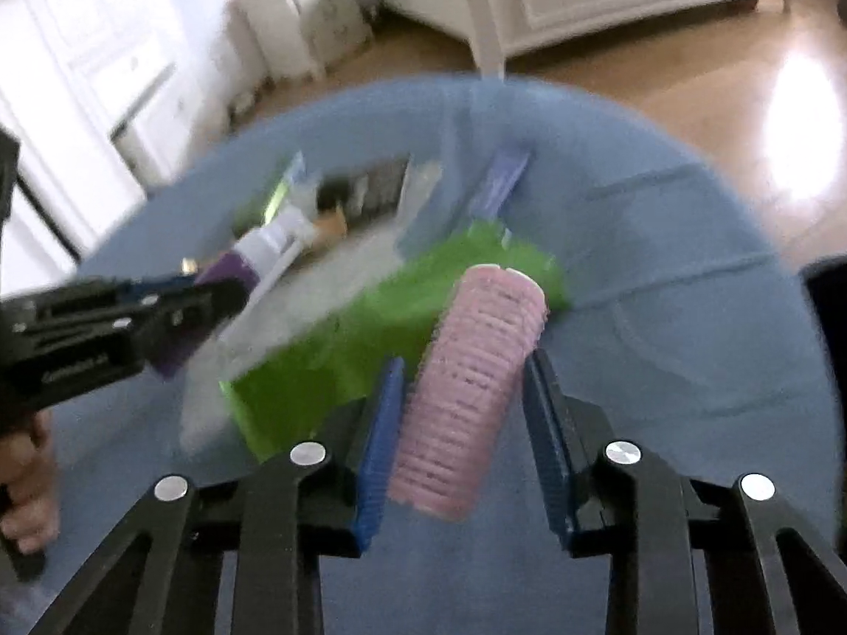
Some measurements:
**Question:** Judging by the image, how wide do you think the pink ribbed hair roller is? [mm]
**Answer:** It measures about 24 millimeters.

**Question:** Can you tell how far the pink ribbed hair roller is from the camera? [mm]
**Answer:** Somewhere near 118 millimeters.

